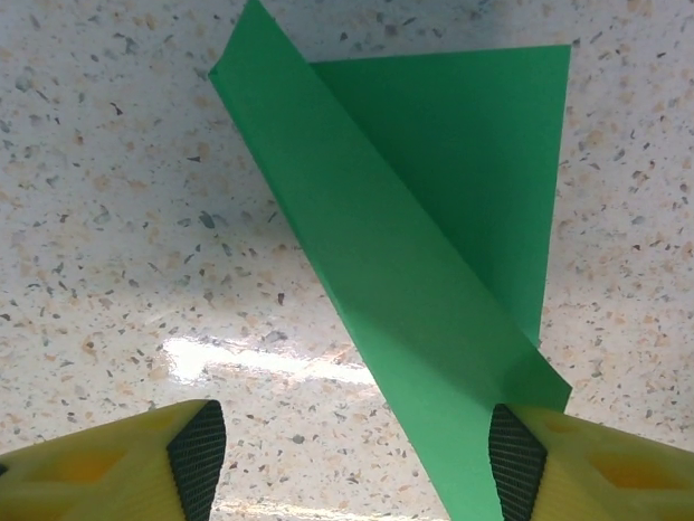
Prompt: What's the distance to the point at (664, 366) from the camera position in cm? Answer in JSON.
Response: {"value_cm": 13.9}

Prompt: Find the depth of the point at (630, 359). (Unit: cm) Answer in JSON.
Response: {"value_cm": 13.8}

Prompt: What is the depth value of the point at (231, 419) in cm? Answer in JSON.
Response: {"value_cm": 13.5}

